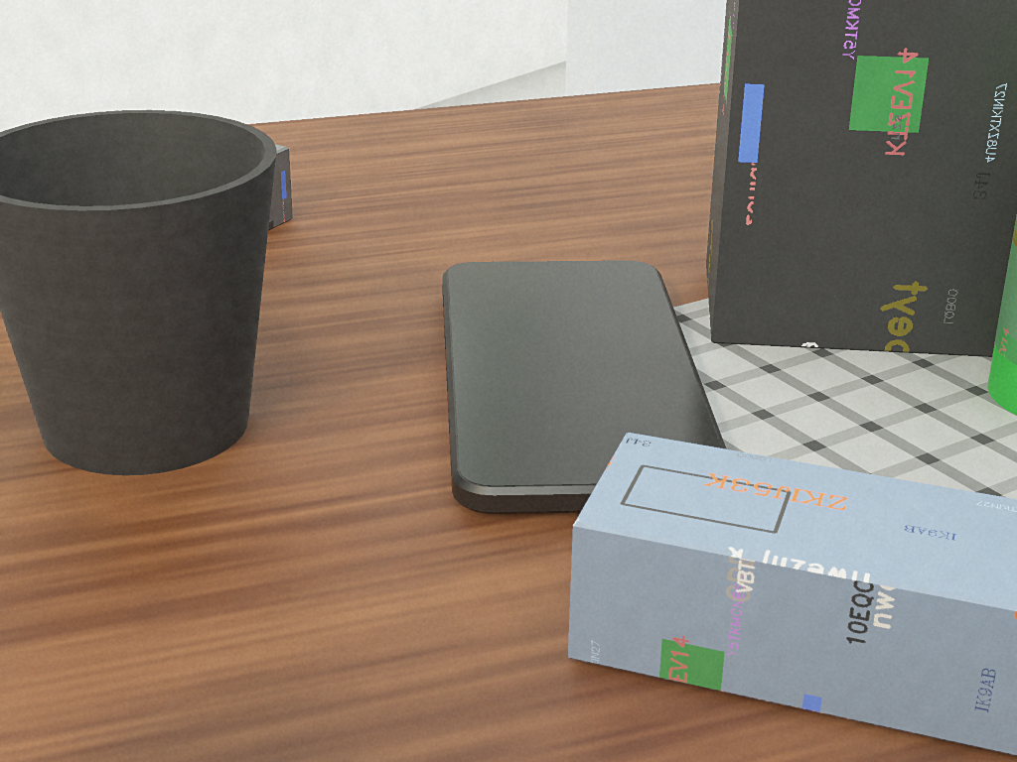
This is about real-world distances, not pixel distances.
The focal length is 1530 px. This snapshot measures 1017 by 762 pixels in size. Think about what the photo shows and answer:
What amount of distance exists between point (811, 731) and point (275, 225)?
0.323m

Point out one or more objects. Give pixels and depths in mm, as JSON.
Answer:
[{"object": "phone", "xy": [560, 378], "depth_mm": 446}]

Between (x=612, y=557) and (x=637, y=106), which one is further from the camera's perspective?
(x=637, y=106)

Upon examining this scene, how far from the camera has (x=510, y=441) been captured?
0.412 meters

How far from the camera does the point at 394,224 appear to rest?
58.0 centimetres

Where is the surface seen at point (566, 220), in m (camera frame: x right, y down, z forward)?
(0.022, -0.061, 0.587)

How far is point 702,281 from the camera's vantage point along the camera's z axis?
53.6cm

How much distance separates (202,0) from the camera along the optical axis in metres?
3.299

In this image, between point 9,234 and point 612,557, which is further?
point 9,234

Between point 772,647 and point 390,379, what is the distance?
17.9cm

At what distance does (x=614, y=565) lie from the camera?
1.065 ft

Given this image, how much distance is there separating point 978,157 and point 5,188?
278mm

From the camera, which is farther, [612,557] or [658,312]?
[658,312]

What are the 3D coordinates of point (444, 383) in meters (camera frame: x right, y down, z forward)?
(-0.019, 0.001, 0.462)

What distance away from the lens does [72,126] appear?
42.9 cm

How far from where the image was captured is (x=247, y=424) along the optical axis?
17.17 inches

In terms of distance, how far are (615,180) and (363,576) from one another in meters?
0.301

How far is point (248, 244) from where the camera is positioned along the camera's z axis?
396mm
